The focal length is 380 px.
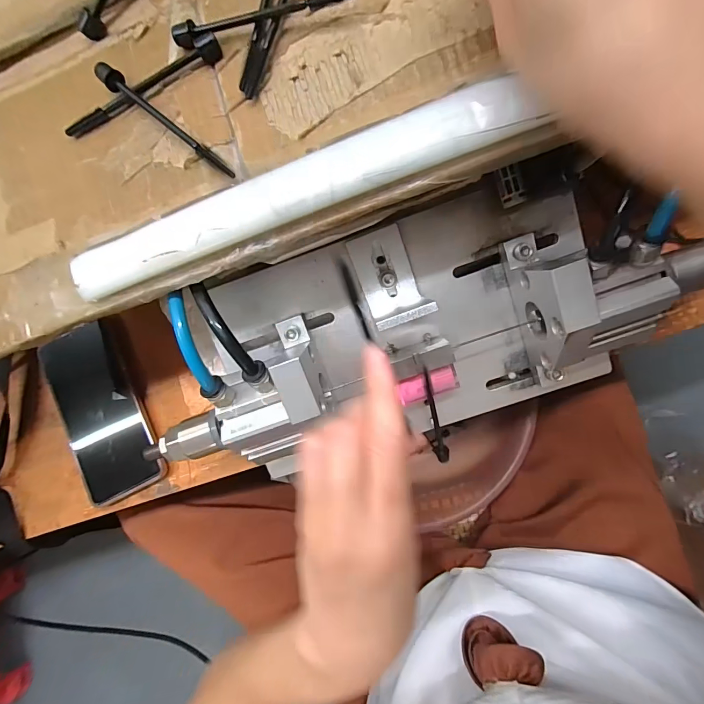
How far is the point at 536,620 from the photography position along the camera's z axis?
12.21 inches

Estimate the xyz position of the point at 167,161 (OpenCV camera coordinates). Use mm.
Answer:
(-102, -105, 208)

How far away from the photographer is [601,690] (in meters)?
0.263

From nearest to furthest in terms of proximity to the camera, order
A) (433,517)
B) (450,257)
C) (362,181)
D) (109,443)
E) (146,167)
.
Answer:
(362,181)
(146,167)
(450,257)
(109,443)
(433,517)

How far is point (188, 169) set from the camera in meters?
0.205

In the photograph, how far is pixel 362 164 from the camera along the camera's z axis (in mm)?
176

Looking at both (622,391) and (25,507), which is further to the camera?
(622,391)

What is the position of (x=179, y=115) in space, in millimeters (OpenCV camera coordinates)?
(-96, -131, 208)

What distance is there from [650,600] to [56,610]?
1.511 m

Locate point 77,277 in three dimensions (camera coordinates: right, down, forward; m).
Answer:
(-0.147, -0.040, 0.201)

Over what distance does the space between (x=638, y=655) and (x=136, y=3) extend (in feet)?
1.845

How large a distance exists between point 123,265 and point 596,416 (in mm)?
460

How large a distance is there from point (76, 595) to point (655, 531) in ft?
5.009

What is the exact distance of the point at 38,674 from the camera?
1.432 metres

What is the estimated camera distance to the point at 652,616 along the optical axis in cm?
31.3

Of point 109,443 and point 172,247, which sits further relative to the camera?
point 109,443

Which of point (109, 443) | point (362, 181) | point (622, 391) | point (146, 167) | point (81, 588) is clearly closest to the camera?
point (362, 181)

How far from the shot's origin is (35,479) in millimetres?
361

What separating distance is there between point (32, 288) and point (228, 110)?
0.150 m

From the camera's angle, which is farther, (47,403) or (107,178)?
(47,403)

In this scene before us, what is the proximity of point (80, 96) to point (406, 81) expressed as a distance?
0.187 metres

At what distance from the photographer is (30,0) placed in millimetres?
217

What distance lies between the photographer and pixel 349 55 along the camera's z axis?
0.195m
